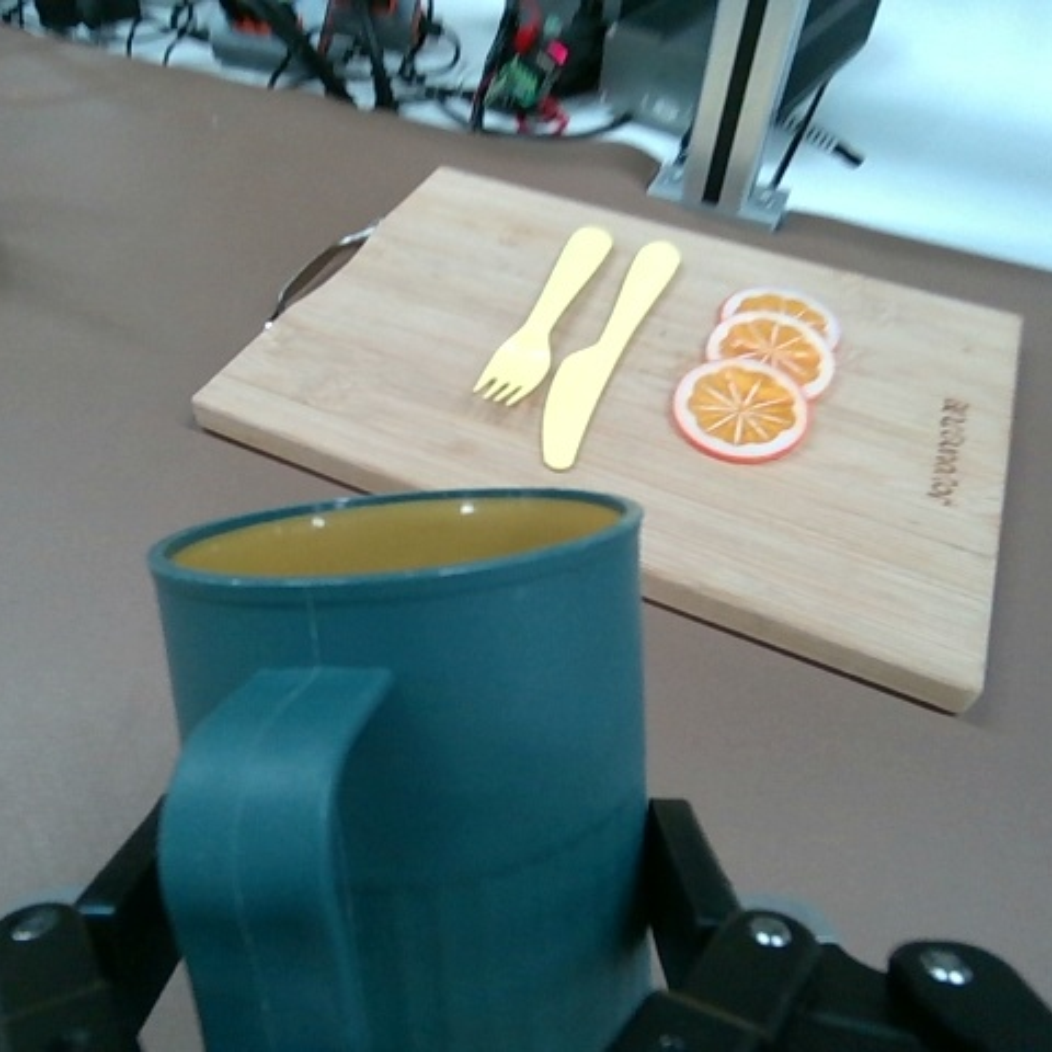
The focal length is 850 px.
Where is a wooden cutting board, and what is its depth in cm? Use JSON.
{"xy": [840, 553], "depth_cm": 32.1}
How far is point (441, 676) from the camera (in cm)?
10.8
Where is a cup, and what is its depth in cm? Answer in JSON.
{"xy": [402, 812], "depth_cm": 11.1}
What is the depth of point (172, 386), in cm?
40.1
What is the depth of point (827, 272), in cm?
44.3
